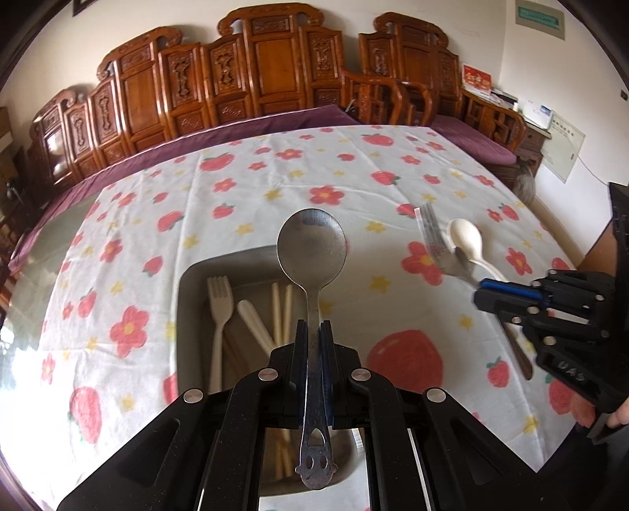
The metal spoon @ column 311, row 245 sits 6 inches from the camera.
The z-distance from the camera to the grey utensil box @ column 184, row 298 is 8 inches.
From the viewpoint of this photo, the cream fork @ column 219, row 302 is 9 inches away.
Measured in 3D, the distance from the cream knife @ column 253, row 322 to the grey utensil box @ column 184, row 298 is 3 inches.
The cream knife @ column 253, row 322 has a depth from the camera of 9 inches.
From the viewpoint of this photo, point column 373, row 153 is 18 inches away.
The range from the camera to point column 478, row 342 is 8 inches.
